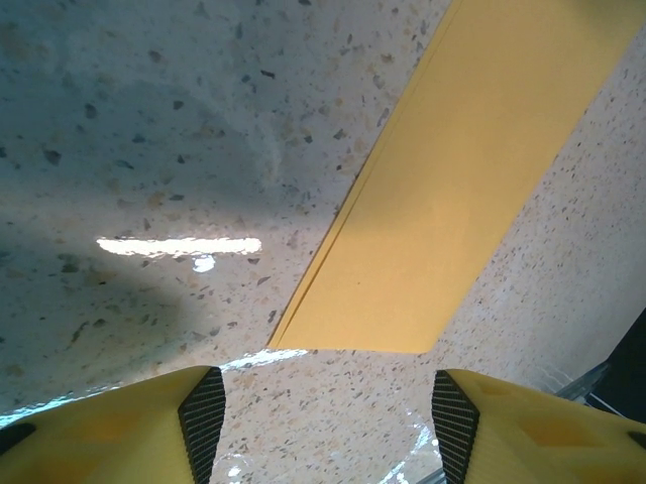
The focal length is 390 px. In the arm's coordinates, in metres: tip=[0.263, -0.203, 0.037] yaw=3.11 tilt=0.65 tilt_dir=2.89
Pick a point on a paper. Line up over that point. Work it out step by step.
Paper: at (459, 192)
Where the gripper would land: (269, 315)
Gap right in the picture: about 0.077 m
Gap up in the picture: about 0.016 m
Picture right, in the arm's axes = (cos(yaw), sin(yaw)) = (cos(3.11), sin(3.11)) = (-1.000, 0.032)
Picture up, in the arm's axes = (-sin(yaw), cos(yaw)) = (-0.032, -1.000)
Move = gap right * picture right + gap up * picture up = 0.077 * (-1.000, 0.032) + 0.016 * (-0.032, -1.000) = (-0.078, -0.014) m
Goal = tip + move = (0.263, -0.203) + (-0.078, -0.014) = (0.185, -0.217) m
Length of the move = sqrt((-0.078)^2 + (-0.014)^2) = 0.079 m
Already lined up (within 0.02 m)? 0.079 >= 0.02, so no
